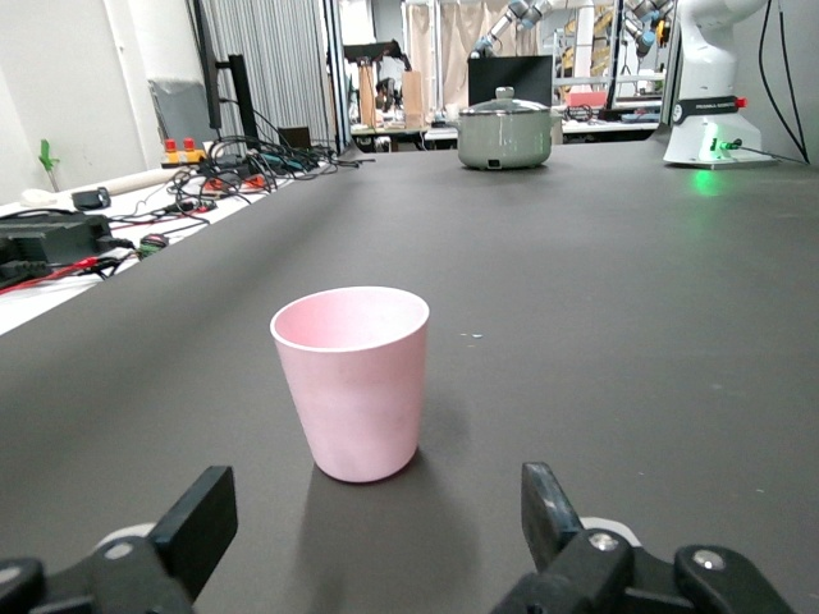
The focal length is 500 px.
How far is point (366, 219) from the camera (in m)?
0.82
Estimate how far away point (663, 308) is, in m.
0.43
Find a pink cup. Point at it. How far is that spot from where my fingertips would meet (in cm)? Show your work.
Where the fingertips would meet: pixel (382, 499), depth ≈ 16.4 cm
Pink cup: pixel (365, 395), depth ≈ 22.3 cm
Forward = object depth - fingertip depth = 22.3 - 16.4 = 5.9 cm
Right of the fingertips ≈ -1.1 cm
Down from the fingertips ≈ -2.5 cm
Straight-line distance = √(forward² + right² + down²) = √(5.9² + (-1.1)² + (-2.5)²) = 6.5 cm
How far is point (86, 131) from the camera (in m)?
2.51
